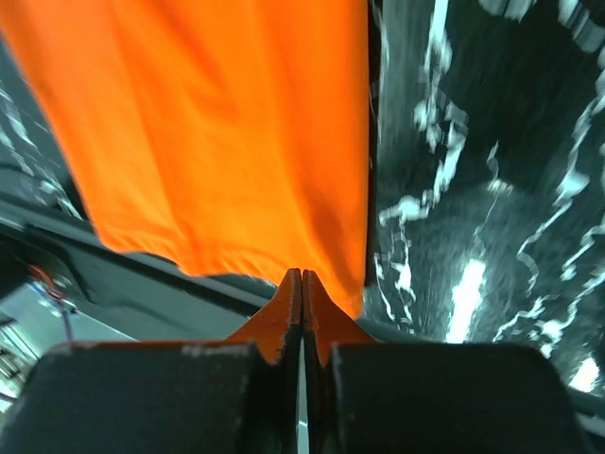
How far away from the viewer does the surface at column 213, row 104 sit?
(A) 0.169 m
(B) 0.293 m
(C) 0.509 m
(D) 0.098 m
A

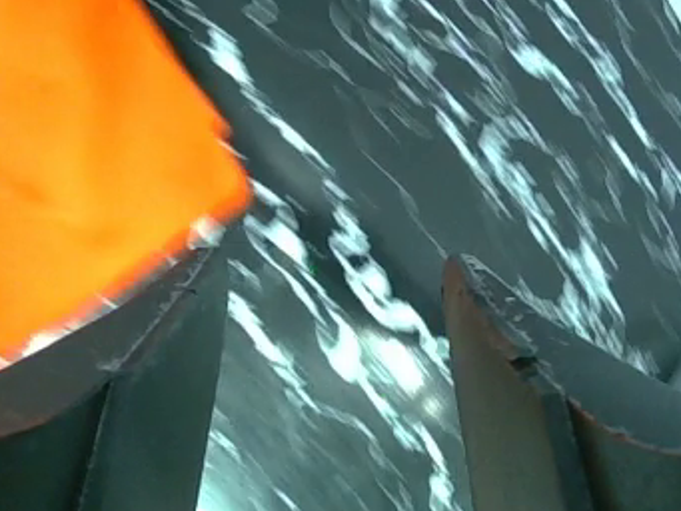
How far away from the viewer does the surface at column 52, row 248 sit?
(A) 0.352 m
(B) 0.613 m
A

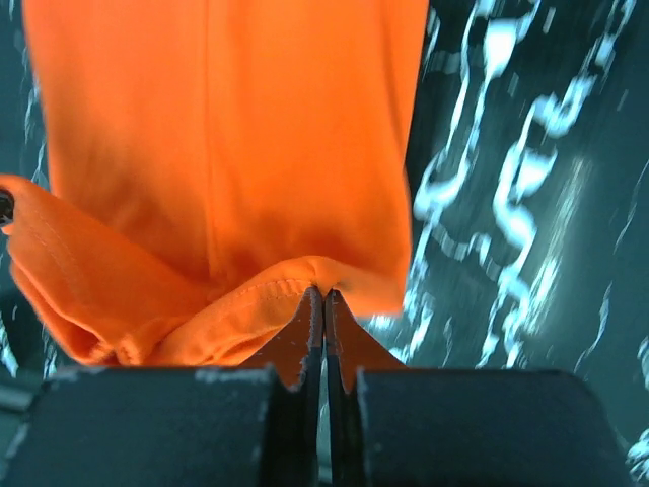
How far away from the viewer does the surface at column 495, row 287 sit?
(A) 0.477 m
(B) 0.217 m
B

